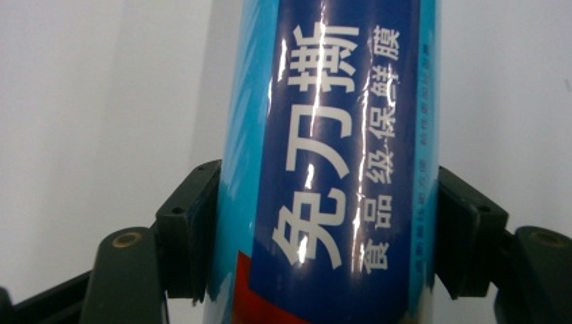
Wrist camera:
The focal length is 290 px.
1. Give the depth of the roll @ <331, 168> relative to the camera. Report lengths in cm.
Close to 6.1 centimeters.
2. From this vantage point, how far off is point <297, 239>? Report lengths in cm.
Around 6.1 centimeters.
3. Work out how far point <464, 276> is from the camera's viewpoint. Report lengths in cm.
Roughly 7.1 centimeters from the viewpoint.
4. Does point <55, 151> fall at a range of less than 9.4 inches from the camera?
Yes.
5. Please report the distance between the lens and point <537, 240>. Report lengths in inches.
I'd say 2.5 inches.
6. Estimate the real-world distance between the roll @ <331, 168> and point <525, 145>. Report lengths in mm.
Estimated: 118 millimeters.
